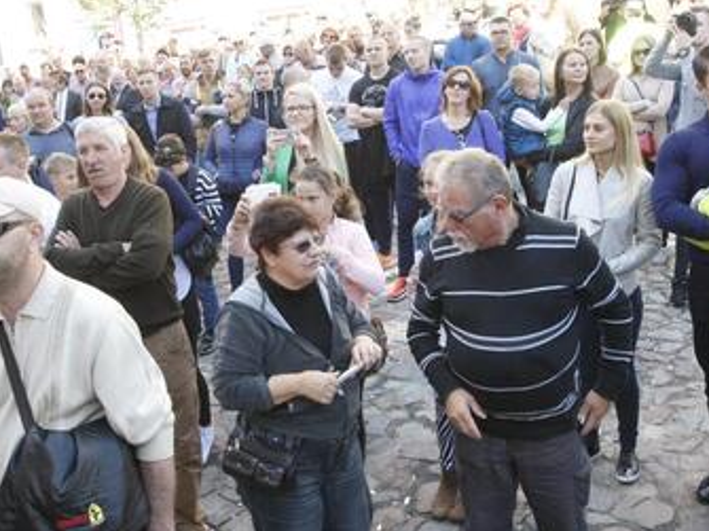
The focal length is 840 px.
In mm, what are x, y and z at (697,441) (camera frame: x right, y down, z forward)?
(1848, 943, 4656)

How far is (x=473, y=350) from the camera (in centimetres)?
286

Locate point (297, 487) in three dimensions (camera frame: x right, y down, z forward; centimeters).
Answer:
(-20, 77, 297)

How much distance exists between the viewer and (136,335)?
2.47 meters

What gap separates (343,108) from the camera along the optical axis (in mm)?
9103

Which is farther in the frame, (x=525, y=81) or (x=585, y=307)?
(x=525, y=81)

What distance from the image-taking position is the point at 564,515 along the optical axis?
2993 mm

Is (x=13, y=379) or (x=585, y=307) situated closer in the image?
(x=13, y=379)

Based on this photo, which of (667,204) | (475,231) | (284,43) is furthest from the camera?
(284,43)

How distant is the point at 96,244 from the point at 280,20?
19414 millimetres

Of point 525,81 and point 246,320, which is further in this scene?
point 525,81

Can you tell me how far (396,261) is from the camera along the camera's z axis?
8.32m

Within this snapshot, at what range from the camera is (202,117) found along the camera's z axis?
11.5 metres

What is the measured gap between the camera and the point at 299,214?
2846mm

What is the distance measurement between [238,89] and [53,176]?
225 centimetres

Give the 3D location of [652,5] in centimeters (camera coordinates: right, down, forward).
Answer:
(562, -492, 1580)

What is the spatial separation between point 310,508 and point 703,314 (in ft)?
6.49

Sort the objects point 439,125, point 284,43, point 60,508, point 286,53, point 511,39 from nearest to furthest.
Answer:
point 60,508 → point 439,125 → point 511,39 → point 286,53 → point 284,43

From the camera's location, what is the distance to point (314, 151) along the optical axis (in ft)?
19.2

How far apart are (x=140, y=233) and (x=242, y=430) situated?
45.9 inches

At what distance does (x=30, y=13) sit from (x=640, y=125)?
90.1 ft

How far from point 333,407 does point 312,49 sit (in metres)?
10.3

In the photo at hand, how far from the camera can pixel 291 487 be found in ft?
9.71
